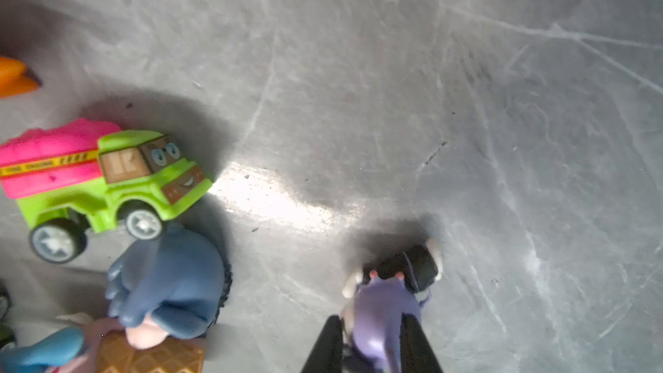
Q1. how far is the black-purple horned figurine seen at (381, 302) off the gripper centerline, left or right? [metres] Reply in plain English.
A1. About 0.003 m right, I think.

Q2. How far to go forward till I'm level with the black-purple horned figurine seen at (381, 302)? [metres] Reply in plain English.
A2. The black-purple horned figurine seen at (381, 302): 0.016 m.

